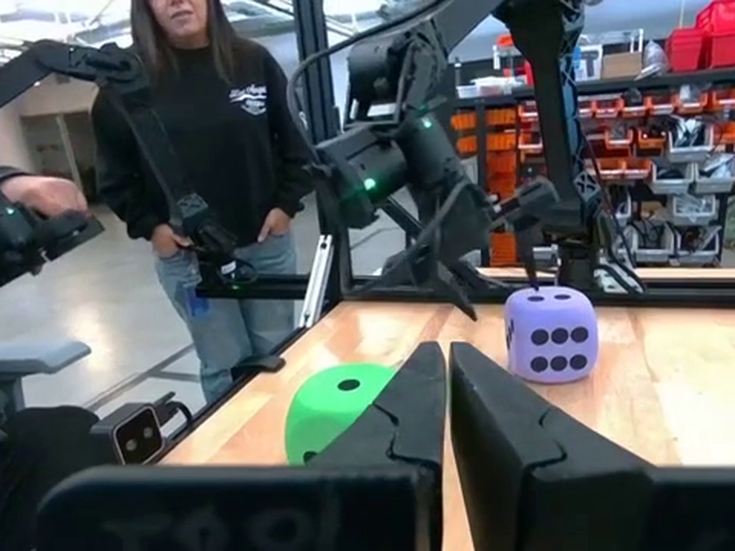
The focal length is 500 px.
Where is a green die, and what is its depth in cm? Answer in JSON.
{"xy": [336, 397], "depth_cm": 35.2}
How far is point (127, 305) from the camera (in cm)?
342.4
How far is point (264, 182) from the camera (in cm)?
120.2
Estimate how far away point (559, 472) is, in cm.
5.5
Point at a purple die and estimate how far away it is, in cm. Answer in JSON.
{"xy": [550, 314], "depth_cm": 47.1}
